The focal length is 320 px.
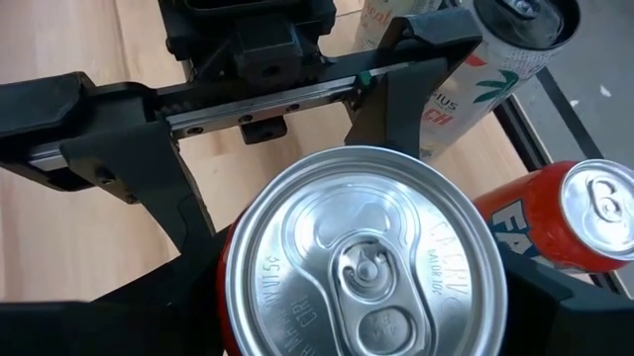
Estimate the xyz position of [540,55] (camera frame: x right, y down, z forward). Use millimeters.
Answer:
(114, -63, 162)

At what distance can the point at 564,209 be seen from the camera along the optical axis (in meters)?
0.167

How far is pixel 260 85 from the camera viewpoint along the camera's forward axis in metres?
0.116

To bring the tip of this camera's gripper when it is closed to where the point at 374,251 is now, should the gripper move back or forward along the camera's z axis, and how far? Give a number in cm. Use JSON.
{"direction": "back", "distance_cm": 4.6}

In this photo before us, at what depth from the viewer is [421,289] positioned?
6.2 cm

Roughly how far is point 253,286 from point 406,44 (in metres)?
0.106

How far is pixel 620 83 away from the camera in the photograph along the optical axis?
4.722 feet

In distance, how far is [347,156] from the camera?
0.231 ft

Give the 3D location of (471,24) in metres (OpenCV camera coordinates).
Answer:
(0.061, -0.061, 0.125)

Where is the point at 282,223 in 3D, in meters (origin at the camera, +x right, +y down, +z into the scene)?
(-0.007, 0.009, 0.065)

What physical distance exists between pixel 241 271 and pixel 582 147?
1.707 meters

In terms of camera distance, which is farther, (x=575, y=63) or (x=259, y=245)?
(x=575, y=63)

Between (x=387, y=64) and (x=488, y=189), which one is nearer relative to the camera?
(x=387, y=64)

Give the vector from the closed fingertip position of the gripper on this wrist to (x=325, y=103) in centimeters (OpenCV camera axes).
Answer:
(-0.7, -5.2, 2.9)

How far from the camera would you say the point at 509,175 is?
305 mm

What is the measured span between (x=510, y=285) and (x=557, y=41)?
15.0 cm

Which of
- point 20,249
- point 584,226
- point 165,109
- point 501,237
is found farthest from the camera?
point 20,249

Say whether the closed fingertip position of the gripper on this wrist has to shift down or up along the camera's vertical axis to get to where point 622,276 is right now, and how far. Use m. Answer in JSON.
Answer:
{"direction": "down", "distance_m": 0.076}

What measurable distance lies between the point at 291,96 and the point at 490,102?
0.139 meters

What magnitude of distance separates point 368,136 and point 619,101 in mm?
1870

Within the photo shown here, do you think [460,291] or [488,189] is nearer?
[460,291]

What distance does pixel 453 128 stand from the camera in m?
0.232

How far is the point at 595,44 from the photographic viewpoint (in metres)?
1.497

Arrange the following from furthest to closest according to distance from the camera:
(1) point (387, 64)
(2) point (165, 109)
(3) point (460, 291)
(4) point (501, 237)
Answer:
(4) point (501, 237), (1) point (387, 64), (2) point (165, 109), (3) point (460, 291)

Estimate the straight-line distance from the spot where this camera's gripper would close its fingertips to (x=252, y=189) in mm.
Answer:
234

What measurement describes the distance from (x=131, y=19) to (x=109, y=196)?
0.722 ft

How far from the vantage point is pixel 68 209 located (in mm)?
311
